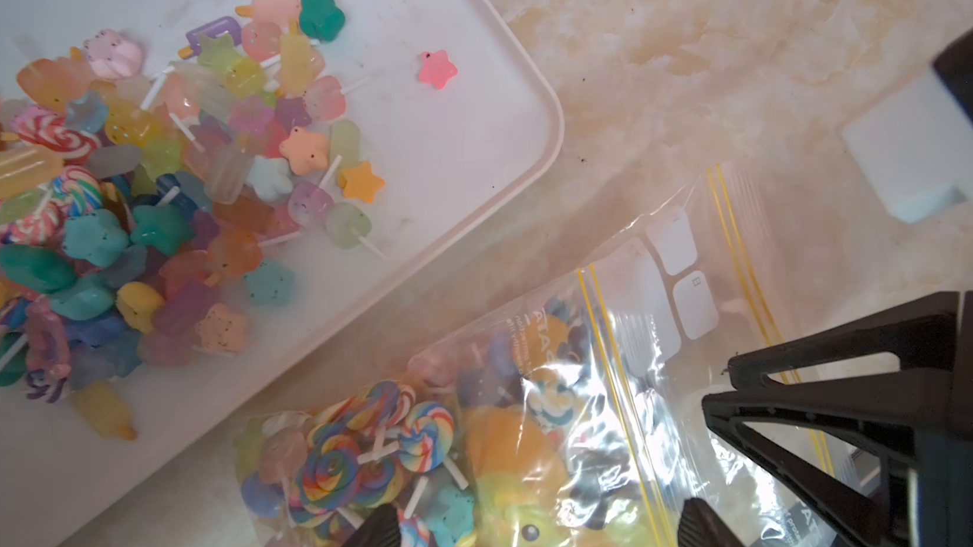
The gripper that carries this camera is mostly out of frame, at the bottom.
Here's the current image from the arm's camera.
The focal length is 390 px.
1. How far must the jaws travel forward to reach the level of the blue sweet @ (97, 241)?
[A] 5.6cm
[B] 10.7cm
B
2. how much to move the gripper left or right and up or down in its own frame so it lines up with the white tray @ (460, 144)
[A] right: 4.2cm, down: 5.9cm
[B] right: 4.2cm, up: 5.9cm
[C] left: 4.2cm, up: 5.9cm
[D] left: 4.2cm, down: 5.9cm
C
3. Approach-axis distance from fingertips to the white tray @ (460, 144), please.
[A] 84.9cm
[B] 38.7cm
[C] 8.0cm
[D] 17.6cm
D
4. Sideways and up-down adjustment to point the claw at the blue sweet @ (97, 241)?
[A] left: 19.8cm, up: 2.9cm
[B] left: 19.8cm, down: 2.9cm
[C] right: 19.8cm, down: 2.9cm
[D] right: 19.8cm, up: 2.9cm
A
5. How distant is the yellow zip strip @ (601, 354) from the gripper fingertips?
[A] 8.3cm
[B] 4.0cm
A
